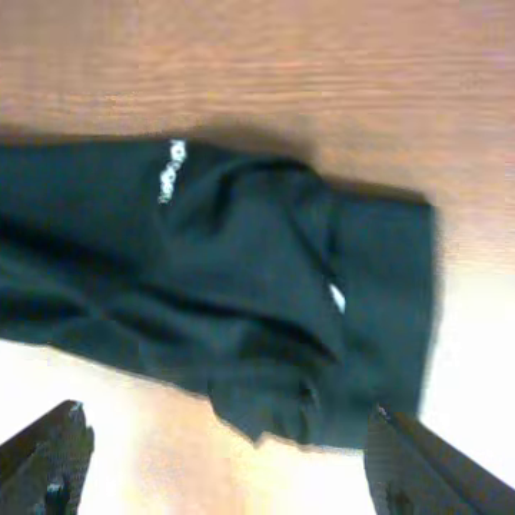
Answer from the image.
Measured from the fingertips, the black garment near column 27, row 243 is 31.9 cm away.
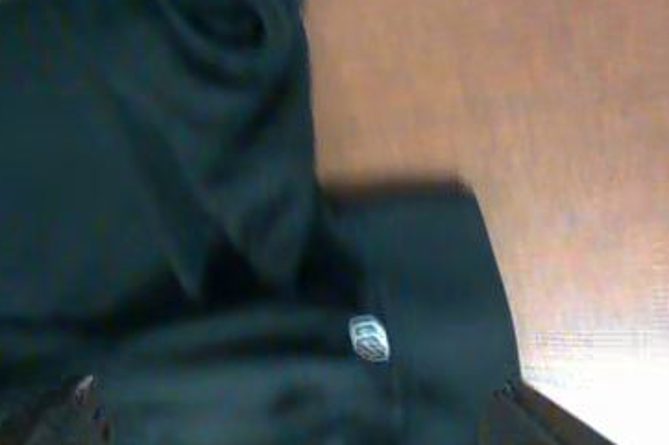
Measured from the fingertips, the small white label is 21.4 cm away.
